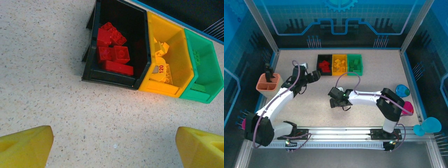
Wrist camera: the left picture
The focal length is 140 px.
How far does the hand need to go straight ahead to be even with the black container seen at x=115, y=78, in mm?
174 mm
